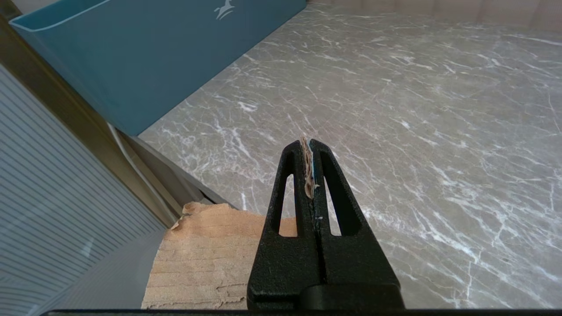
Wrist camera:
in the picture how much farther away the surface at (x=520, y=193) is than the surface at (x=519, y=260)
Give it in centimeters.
The front-to-back separation from the surface at (x=519, y=260) back to the surface at (x=520, y=193) is 3.8 cm.
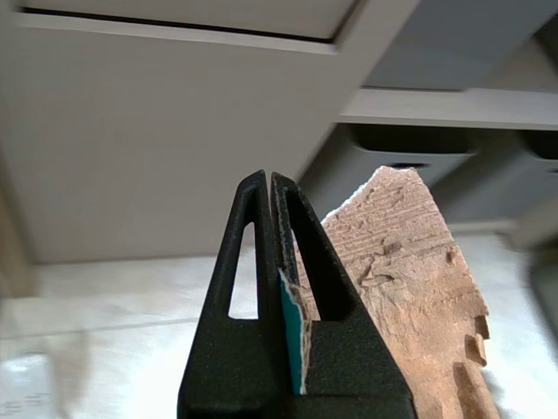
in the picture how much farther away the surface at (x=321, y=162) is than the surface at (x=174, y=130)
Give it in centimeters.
The front-to-back separation from the surface at (x=174, y=130) back to the surface at (x=321, y=162) is 31.0 cm.
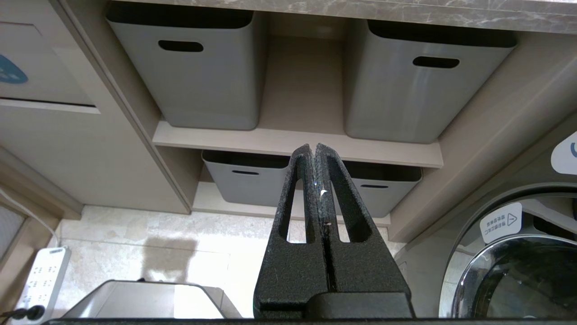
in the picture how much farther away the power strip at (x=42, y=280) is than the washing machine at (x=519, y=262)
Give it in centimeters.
The front-to-back separation from the washing machine at (x=519, y=262) back to the power strip at (x=42, y=280) is 43.1 cm.
